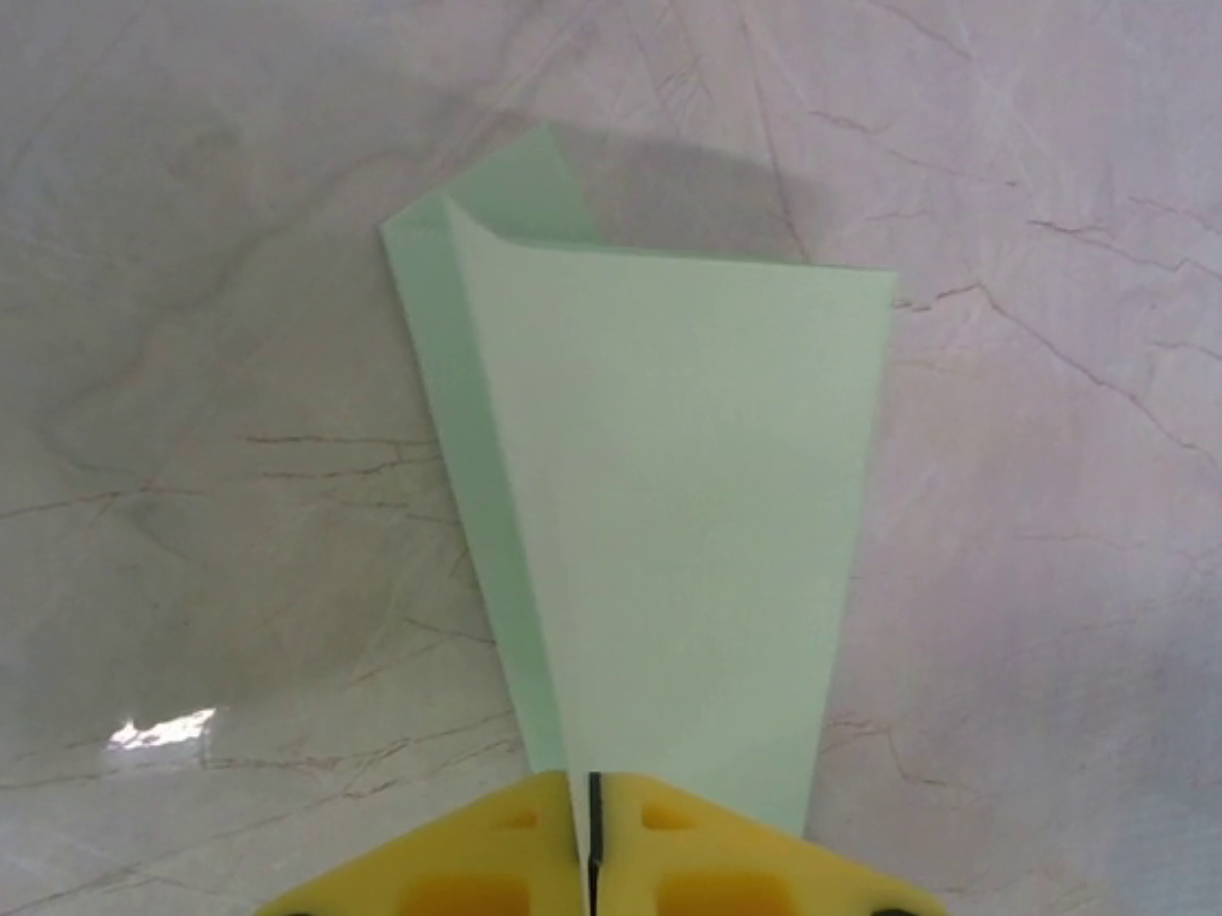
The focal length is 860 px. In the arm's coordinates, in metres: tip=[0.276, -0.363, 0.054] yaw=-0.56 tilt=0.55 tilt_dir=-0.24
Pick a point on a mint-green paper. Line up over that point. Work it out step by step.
Mint-green paper: at (652, 416)
Spot straight below the gripper: (465, 683)
Offset right in the image ≈ 0.027 m
Offset up in the image ≈ 0.036 m
Image right, in the arm's axes = (cos(yaw), sin(yaw)) = (cos(-0.56), sin(-0.56)) = (0.847, -0.531)
Image up, in the arm's axes = (-sin(yaw), cos(yaw)) = (0.531, 0.847)
Move = offset right · image right + offset up · image up = 0.027 · (0.847, -0.531) + 0.036 · (0.531, 0.847) = (0.042, 0.016) m
New position = tip + move = (0.276, -0.363) + (0.042, 0.016) = (0.318, -0.347) m
Length of the move = √(0.042² + 0.016²) = 0.045 m
Lined up already (within 0.02 m)? 0.045 ≥ 0.02, so no
